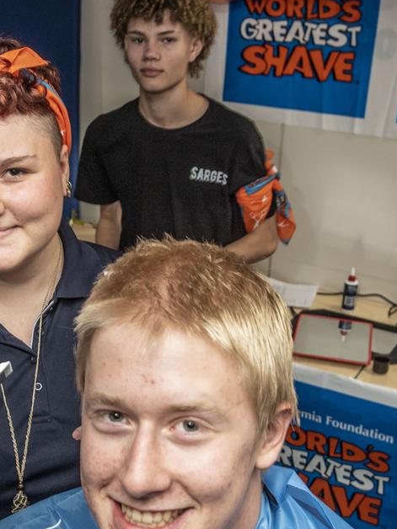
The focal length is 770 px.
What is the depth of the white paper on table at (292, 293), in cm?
329.7
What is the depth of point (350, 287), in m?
3.150
